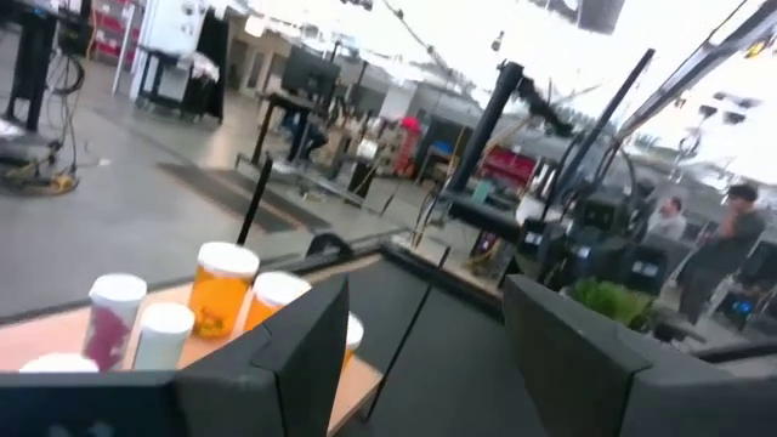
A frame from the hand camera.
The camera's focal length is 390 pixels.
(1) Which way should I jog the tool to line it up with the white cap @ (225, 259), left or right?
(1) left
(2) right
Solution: 1
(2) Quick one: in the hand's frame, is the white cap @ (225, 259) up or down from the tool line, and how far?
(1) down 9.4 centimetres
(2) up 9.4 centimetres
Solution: 1
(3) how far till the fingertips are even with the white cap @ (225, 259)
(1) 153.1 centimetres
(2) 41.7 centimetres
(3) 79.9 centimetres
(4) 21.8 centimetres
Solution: 4
